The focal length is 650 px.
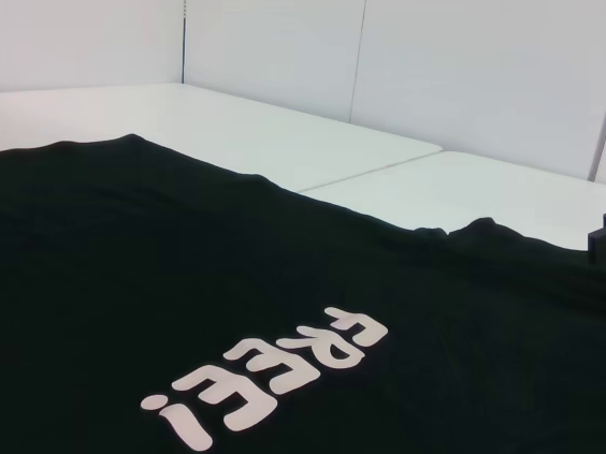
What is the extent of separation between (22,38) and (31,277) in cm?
66.9

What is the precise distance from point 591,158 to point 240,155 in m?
0.446

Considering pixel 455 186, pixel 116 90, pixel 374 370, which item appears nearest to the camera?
pixel 374 370

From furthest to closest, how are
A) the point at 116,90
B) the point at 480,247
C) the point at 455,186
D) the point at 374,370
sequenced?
1. the point at 116,90
2. the point at 455,186
3. the point at 480,247
4. the point at 374,370

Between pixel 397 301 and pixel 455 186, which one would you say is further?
pixel 455 186

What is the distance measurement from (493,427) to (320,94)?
2.621 feet

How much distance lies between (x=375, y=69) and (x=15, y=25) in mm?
532

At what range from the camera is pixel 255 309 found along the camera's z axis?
423mm

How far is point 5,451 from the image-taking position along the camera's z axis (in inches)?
10.62

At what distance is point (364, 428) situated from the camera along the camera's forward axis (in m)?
0.320

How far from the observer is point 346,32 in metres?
1.011

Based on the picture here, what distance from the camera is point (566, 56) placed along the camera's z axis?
0.840m

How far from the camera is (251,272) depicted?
0.478m

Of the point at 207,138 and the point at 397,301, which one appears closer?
the point at 397,301

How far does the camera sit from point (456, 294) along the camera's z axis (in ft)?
1.564

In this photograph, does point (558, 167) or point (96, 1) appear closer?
point (558, 167)

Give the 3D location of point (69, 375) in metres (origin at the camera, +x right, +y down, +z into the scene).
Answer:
(-0.120, 0.076, 0.335)

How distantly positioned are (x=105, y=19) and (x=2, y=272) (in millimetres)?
738

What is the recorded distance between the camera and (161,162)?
708 mm

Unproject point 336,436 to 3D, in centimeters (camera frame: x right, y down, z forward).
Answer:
(1.6, 10.0, 31.1)

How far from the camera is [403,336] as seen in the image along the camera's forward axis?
1.352ft

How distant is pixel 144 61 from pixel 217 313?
83.6 cm

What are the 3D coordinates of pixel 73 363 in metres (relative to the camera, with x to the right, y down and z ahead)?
(-0.122, 0.073, 0.346)
